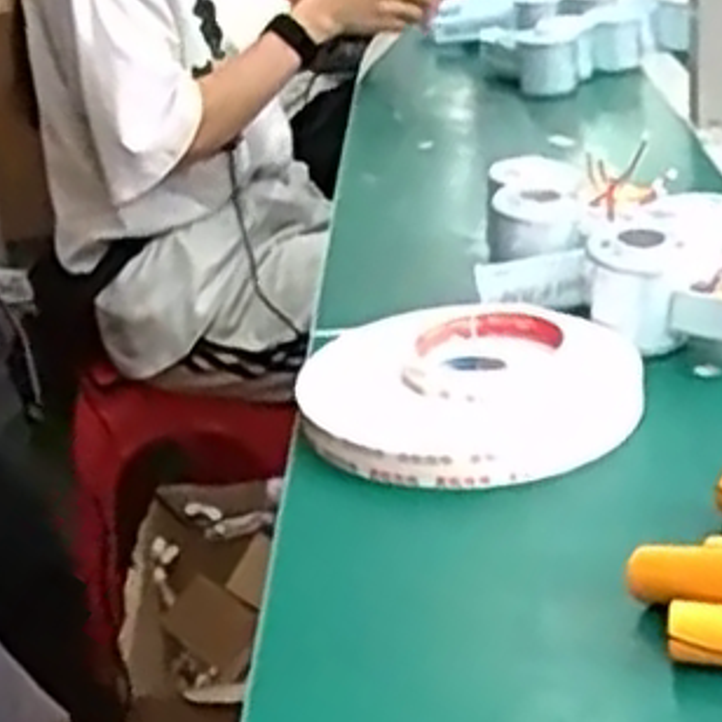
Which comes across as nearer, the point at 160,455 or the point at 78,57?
the point at 78,57

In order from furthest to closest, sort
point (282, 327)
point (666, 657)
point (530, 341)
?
point (282, 327) > point (530, 341) > point (666, 657)

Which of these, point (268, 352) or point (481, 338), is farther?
point (268, 352)

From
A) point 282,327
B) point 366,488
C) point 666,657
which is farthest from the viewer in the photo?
point 282,327

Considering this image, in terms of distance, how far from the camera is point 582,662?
536 mm

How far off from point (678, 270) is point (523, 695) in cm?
31.1

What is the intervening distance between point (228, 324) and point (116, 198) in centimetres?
19.1

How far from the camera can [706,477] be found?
66.5cm

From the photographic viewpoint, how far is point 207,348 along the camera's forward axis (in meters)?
1.540

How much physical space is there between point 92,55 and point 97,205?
19.6 centimetres

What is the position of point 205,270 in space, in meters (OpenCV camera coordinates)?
(-0.171, -0.099, 1.531)

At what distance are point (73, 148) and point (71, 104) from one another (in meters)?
0.054

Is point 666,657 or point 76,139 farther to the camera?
point 76,139

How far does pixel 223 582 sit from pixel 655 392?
88.2 centimetres

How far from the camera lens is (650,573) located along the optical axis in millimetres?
552

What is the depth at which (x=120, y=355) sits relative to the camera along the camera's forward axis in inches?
62.41

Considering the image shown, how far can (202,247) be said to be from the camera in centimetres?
153.0

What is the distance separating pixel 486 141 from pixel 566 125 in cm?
8.6

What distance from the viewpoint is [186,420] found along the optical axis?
5.294 feet

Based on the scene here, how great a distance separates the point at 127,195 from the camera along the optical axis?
1.437 m

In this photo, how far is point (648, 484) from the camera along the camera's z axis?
672 millimetres

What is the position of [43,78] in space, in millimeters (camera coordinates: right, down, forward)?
(-344, -306, 1491)

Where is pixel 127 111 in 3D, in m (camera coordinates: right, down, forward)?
(-0.233, -0.249, 1.377)
